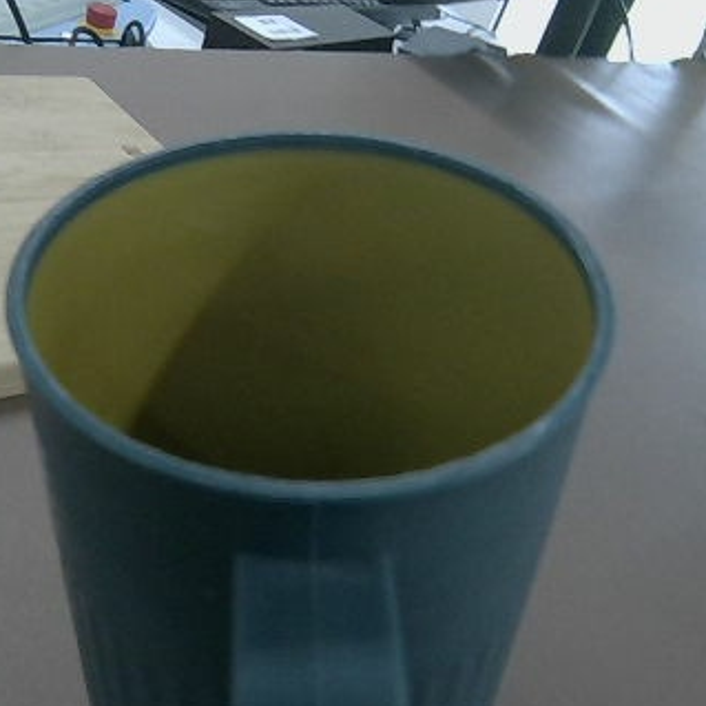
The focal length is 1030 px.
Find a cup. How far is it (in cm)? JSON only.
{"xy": [255, 317], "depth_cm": 17.8}
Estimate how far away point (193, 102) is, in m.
0.684
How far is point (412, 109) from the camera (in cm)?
81.0
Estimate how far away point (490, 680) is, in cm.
14.3
